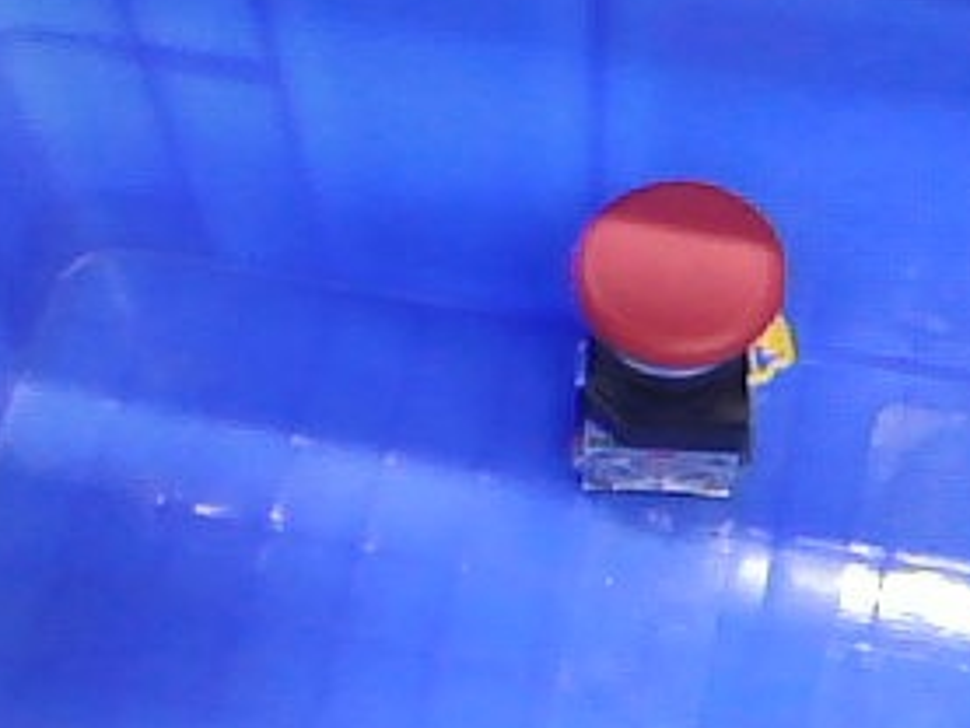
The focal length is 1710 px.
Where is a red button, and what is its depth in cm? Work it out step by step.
Pixel: (681, 267)
Edges: (576, 276), (782, 276)
Apparent size = 782 − 576 = 206 px
Real size ≈ 3.6 cm
Distance from the camera = focal length × real size ÷ apparent size = 1710 × 3.6 ÷ 206 = 29.9 cm
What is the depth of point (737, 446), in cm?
34.2
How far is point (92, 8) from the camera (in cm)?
32.5
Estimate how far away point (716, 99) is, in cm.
30.4
